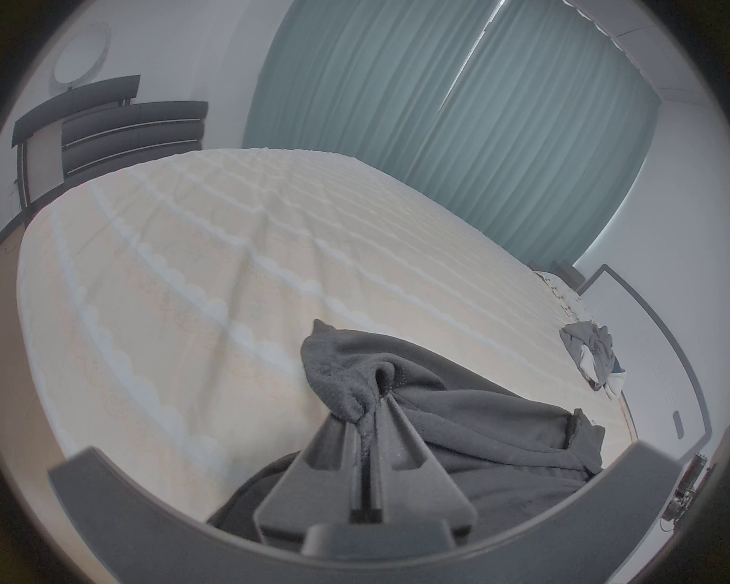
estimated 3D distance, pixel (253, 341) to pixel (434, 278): 28.0 centimetres
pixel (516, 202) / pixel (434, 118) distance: 85.8 centimetres
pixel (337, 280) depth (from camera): 21.6 centimetres
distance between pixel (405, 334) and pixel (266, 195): 29.9 centimetres
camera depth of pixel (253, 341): 13.1 centimetres
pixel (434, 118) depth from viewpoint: 105.5 centimetres
